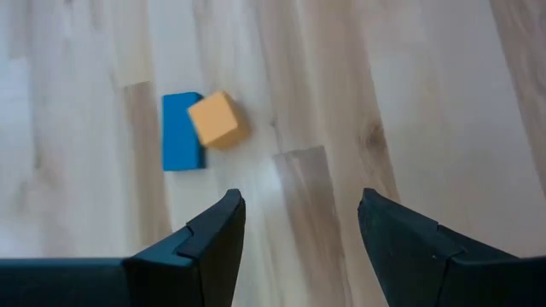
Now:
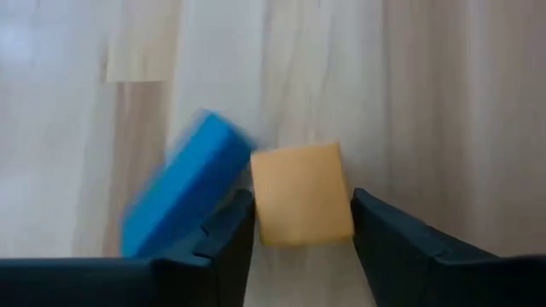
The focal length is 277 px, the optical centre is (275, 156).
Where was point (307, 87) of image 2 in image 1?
[224, 66]
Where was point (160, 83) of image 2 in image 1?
[147, 83]
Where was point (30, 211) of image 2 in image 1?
[91, 168]
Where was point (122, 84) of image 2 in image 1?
[126, 88]
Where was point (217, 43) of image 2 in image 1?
[173, 53]
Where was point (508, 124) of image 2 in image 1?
[323, 63]
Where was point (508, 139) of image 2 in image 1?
[324, 70]
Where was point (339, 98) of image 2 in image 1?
[241, 68]
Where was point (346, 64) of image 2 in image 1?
[242, 50]
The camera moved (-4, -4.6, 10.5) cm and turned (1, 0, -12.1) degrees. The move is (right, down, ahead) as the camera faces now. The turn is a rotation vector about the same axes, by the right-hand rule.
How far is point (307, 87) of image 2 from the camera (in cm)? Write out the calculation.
Same point in image 1: (224, 66)
Lens distortion: small
Without the rotation = (224, 66) rotated by (-1, 0, 12.1) degrees = (244, 63)
Parallax in x = 244 - 307 = -63 px
Pixels from centre = 244 - 275 = -31 px
Depth = (focal length * move right - pixels from centre * move ahead) / parallax = (277 * (-4) - (-31) * 10.5) / (-63) = (-1108 - (-325.5)) / (-63) = -782.5 / (-63) = 12.4 cm
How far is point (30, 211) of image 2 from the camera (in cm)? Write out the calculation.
Same point in image 1: (91, 168)
Lens distortion: small
Without the rotation = (91, 168) rotated by (-1, 0, 12.1) degrees = (92, 134)
Parallax in y = 134 - 211 = -77 px
Pixels from centre = 134 - 156 = -22 px
Depth = (focal length * move down - pixels from centre * move ahead) / parallax = (277 * (-4.6) - (-22) * 10.5) / (-77) = (-1274.2 - (-231)) / (-77) = -1043.2 / (-77) = 13.5 cm
